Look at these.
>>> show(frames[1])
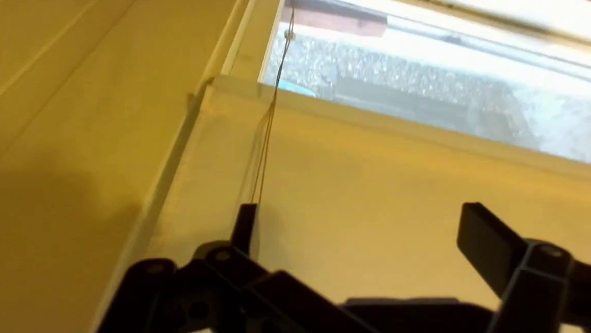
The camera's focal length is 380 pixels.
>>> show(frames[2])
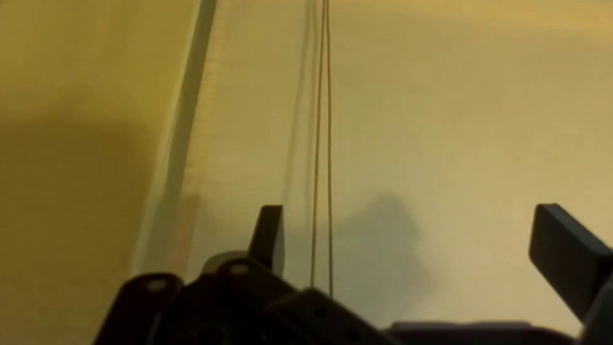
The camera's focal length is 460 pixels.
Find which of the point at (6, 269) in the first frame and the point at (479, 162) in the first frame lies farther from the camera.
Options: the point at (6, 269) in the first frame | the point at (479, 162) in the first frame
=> the point at (479, 162) in the first frame
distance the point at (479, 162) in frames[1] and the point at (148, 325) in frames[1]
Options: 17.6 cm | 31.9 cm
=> 31.9 cm
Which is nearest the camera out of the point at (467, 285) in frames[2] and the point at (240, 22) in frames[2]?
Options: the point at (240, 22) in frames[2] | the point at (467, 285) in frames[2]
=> the point at (467, 285) in frames[2]
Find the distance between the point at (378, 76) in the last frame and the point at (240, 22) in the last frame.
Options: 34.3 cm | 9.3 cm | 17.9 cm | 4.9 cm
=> 9.3 cm
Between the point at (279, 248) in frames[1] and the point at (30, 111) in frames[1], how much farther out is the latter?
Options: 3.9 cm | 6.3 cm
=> 6.3 cm
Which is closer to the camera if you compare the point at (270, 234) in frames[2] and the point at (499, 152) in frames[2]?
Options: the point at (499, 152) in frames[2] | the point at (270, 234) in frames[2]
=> the point at (270, 234) in frames[2]
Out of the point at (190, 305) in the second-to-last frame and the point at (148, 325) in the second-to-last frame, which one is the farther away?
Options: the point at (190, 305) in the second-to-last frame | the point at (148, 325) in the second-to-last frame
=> the point at (190, 305) in the second-to-last frame
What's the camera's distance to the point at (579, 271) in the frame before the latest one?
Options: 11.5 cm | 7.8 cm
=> 11.5 cm
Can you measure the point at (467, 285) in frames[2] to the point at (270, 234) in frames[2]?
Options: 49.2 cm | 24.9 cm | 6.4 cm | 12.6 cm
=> 12.6 cm
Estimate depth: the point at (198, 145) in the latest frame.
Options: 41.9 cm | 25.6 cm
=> 25.6 cm
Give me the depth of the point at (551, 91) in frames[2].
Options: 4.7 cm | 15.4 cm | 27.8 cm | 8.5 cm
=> 27.8 cm
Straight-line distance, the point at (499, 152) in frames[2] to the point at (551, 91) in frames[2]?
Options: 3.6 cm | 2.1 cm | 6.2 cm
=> 6.2 cm
